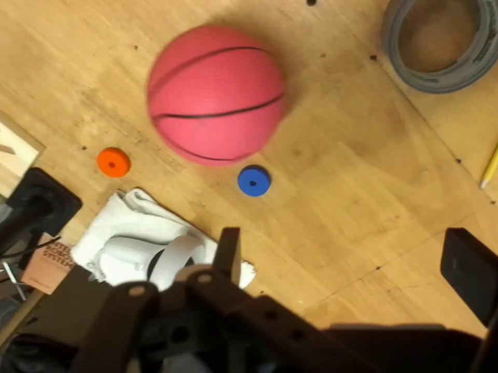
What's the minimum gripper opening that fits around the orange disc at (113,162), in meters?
0.038 m
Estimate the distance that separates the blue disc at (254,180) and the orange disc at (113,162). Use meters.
0.171 m
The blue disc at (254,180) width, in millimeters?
38 mm
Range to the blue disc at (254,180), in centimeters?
43.2 cm
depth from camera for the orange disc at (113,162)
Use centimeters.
45.4 cm
